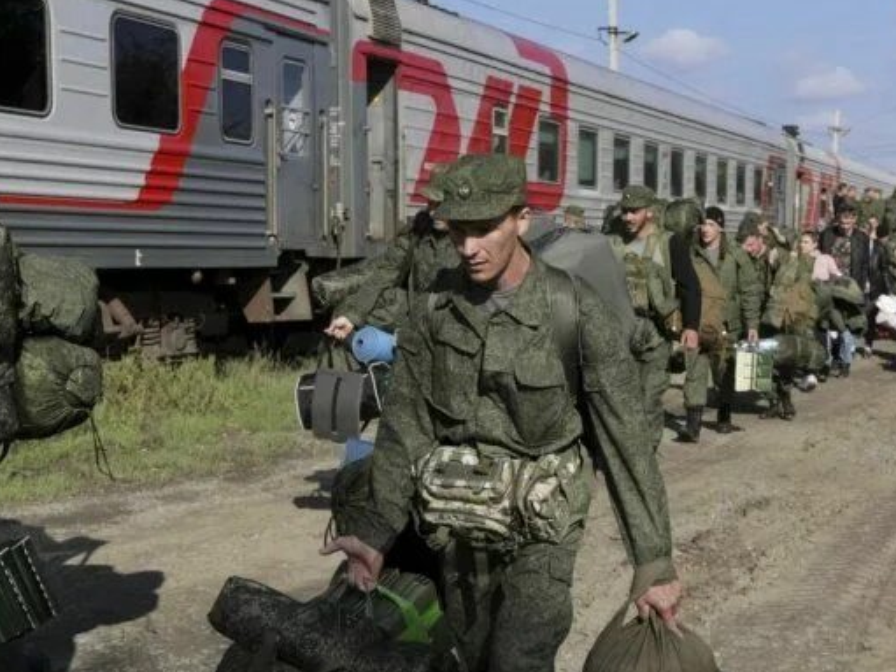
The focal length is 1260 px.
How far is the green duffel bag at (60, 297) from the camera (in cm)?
385.9
